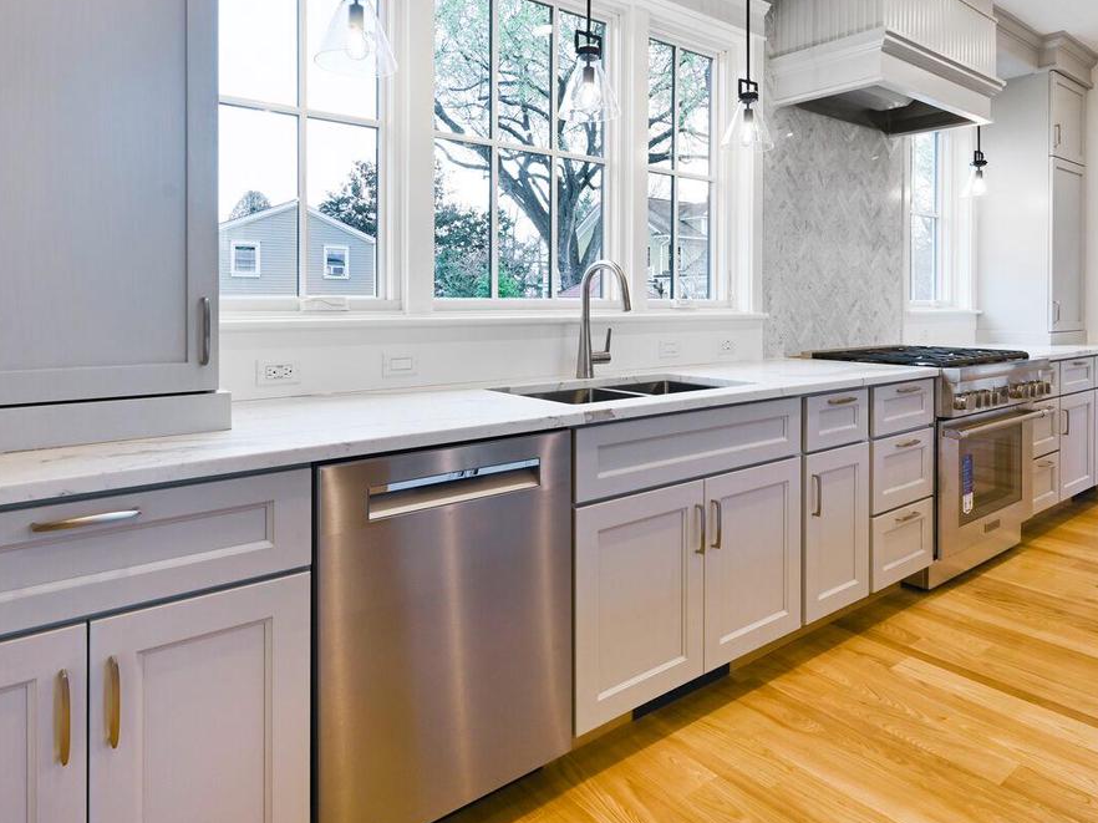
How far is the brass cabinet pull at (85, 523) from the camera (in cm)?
106.4
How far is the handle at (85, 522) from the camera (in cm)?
106.4
